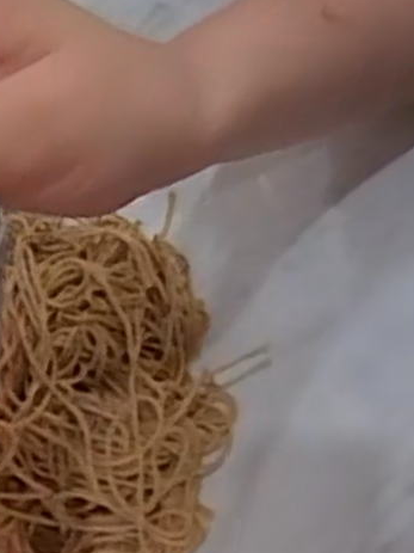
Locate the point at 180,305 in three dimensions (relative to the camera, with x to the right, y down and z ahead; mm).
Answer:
(-12, 12, 436)

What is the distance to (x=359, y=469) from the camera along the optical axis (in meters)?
0.415

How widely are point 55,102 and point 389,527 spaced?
25.7 cm

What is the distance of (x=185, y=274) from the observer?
0.450 m

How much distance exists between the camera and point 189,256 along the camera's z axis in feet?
1.478

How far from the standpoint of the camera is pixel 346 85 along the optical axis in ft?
1.139

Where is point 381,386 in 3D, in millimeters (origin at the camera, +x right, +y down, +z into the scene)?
(77, 48, 427)

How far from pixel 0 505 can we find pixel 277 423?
0.390ft

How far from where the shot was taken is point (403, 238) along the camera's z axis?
0.447 metres

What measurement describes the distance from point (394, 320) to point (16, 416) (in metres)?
0.171

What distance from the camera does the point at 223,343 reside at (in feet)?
1.416

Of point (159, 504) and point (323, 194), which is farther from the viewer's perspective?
point (323, 194)

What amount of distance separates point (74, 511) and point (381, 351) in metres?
0.148

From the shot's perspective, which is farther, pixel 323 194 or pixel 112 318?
pixel 323 194

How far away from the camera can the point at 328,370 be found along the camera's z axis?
0.430 m

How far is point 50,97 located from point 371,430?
24.8cm

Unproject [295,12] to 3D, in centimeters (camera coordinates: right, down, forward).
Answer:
(3.1, -9.3, 32.7)

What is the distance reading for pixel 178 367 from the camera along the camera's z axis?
0.434m

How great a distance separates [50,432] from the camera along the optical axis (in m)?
0.390

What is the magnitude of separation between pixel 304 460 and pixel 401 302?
84 millimetres
